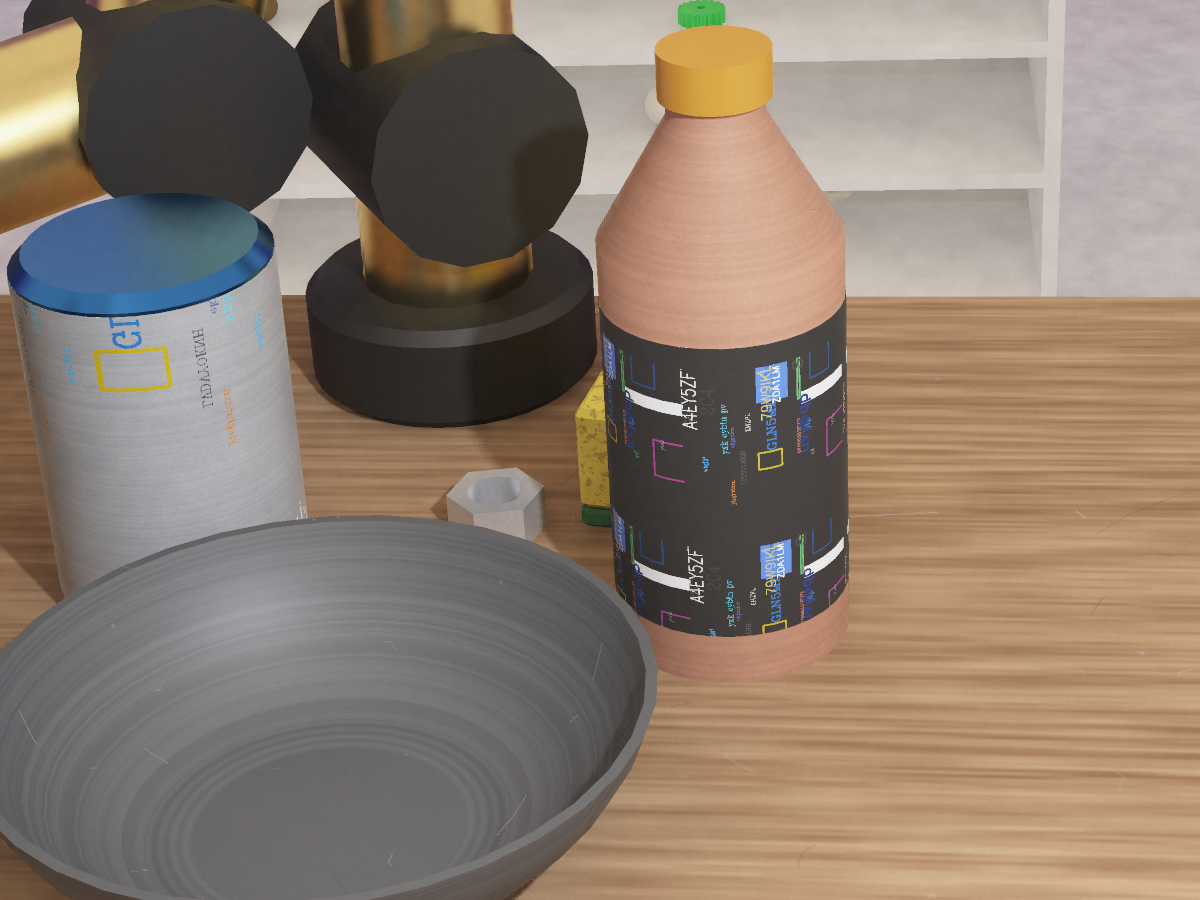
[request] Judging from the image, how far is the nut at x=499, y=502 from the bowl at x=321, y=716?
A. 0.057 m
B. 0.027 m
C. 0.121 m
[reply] C
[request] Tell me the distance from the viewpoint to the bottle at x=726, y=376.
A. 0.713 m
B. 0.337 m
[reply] A
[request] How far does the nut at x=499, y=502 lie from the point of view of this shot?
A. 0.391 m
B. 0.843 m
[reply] B
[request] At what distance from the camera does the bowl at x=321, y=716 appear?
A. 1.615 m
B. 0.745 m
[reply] B
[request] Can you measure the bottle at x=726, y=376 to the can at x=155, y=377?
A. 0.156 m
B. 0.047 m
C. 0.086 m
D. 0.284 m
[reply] A
